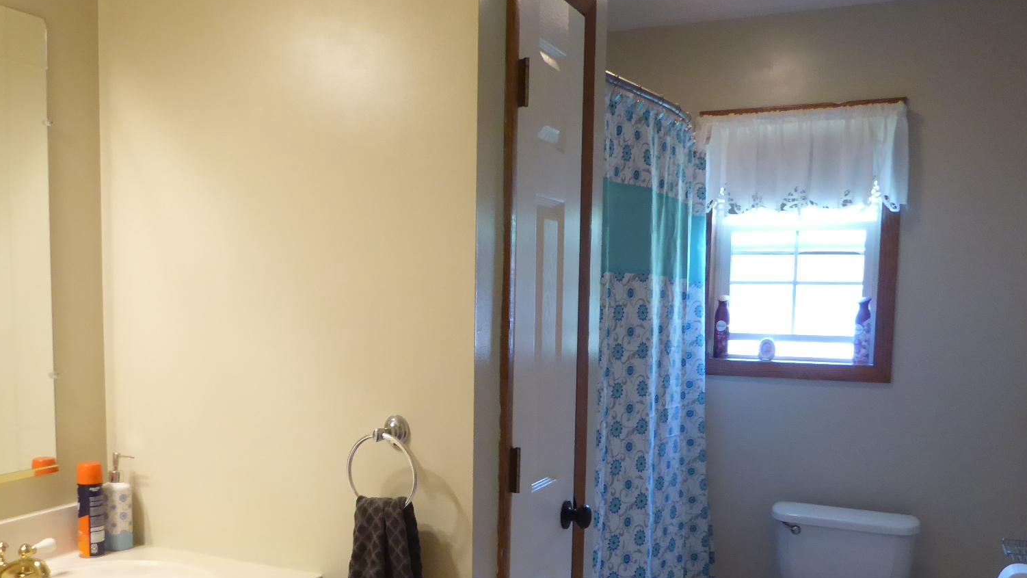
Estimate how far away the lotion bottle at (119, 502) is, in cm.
215.0
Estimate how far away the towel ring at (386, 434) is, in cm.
181.0
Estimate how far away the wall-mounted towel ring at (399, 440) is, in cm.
181.0
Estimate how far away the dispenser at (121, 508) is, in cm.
215.0
